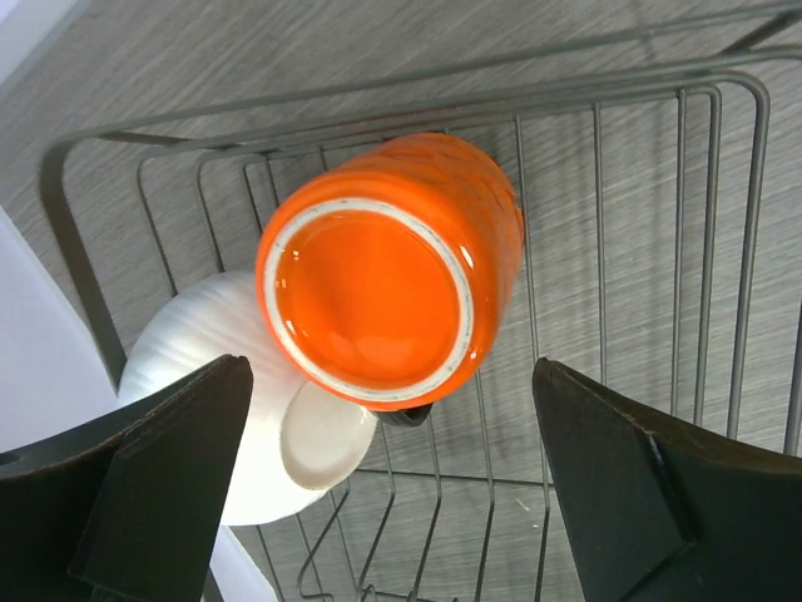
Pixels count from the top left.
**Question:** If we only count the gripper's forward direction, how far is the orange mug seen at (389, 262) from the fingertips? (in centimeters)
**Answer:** 2.3 cm.

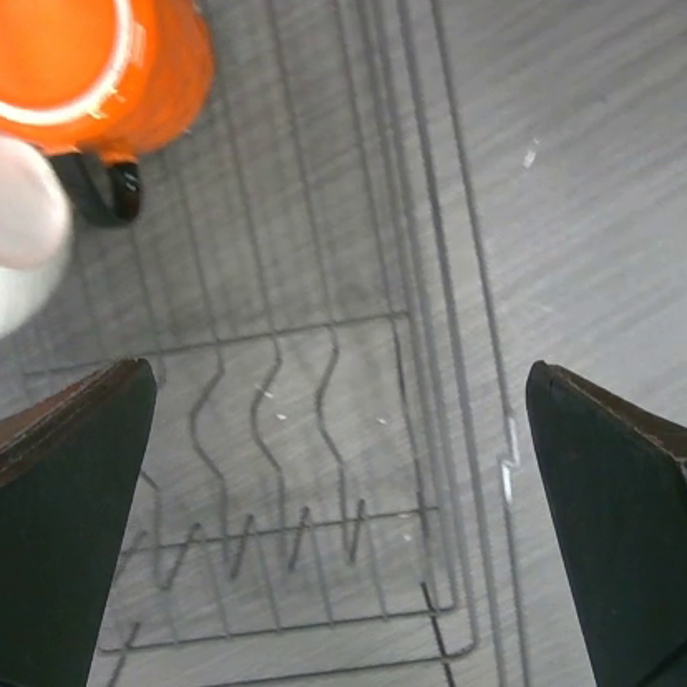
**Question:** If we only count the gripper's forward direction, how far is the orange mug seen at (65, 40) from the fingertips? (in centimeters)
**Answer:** 13.1 cm.

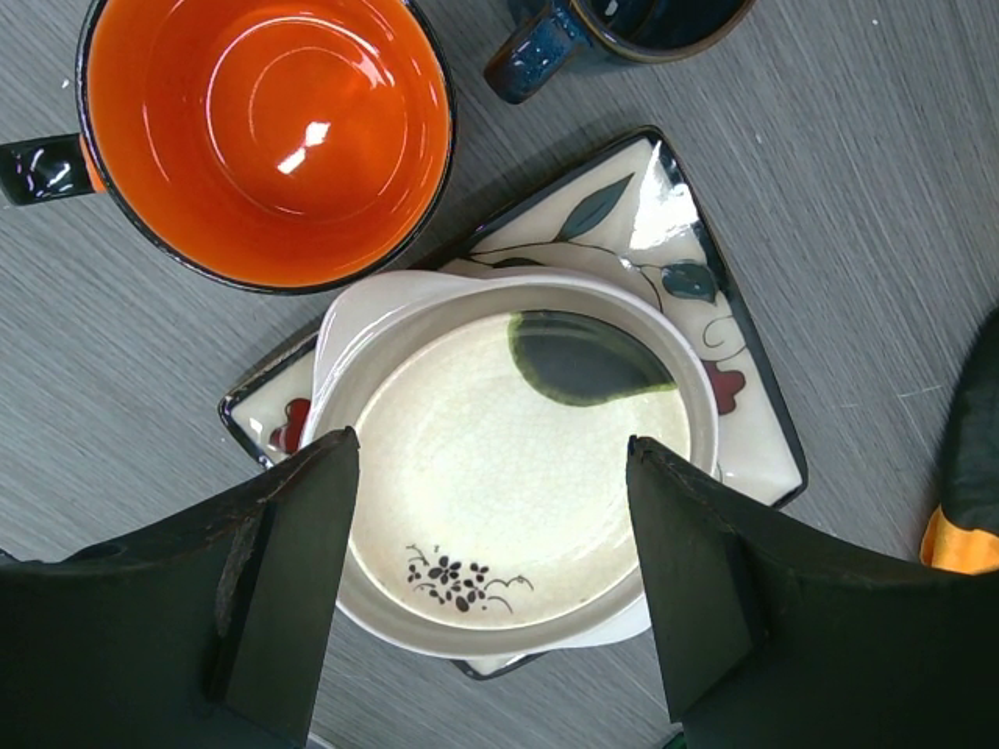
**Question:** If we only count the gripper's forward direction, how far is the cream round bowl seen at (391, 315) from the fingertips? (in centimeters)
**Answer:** 7.2 cm.

